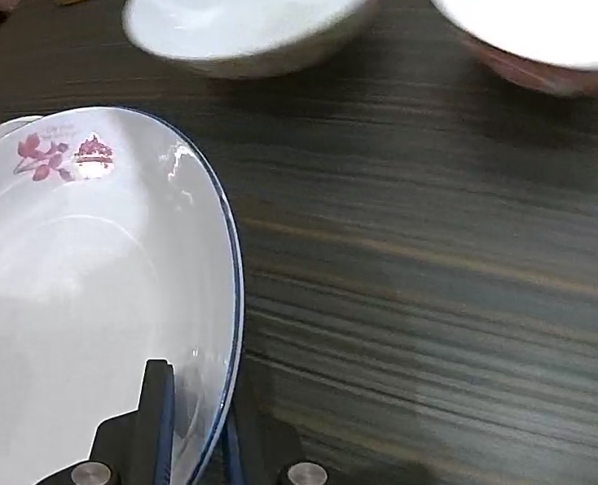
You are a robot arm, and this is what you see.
From where the picture was taken, the dark streaked table at pixel (520, 308) is about 18 cm away.
Seen from the camera, the point at (59, 483) lies at a depth of 7 cm.
In camera coordinates, the point at (371, 74) has a depth of 26 cm.
Between the dark streaked table at pixel (520, 308) and the point at (29, 461), the distance is 19 cm.
Along the camera's viewing axis, the point at (323, 355) is 20 cm out.
Seen from the camera, the point at (29, 461) lies at a depth of 14 cm.
The distance from the camera to the point at (375, 70) is 26 cm.
